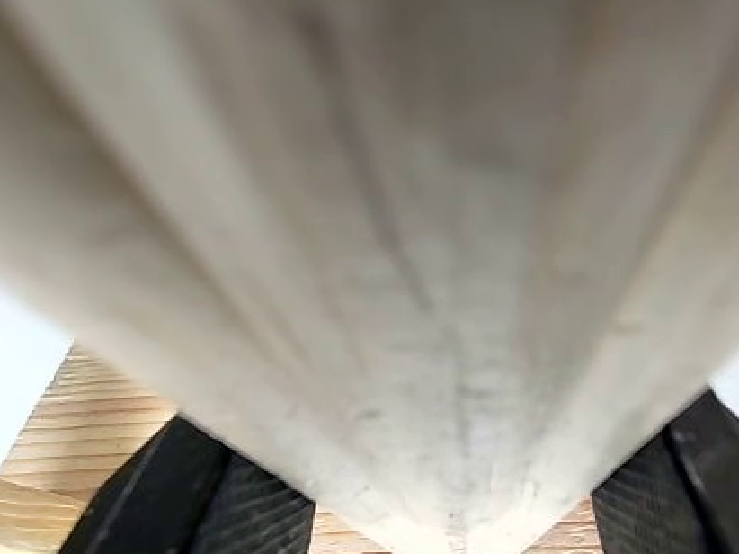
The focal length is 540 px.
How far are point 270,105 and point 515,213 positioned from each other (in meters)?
0.020

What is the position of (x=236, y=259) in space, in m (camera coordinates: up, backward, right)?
(0.001, -0.047, -0.011)

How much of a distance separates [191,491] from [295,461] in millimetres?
12

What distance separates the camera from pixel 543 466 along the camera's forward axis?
67mm

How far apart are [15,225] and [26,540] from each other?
14.4cm

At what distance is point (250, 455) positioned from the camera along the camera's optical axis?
6.9cm

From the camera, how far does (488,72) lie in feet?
0.119

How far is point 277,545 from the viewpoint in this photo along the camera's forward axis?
2.85 inches

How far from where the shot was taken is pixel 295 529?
77mm

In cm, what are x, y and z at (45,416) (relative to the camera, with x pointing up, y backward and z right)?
(-5.1, -21.3, -11.6)

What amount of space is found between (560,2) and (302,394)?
44mm

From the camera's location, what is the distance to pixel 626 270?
0.046m

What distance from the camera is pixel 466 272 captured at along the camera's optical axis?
0.153 feet

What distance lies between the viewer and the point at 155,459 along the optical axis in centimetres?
6.7

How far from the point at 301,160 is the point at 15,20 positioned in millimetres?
20

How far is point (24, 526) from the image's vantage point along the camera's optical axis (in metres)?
0.157

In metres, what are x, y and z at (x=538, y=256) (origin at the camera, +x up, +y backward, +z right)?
(0.002, -0.045, 0.014)

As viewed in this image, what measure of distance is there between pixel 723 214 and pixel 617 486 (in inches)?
1.72
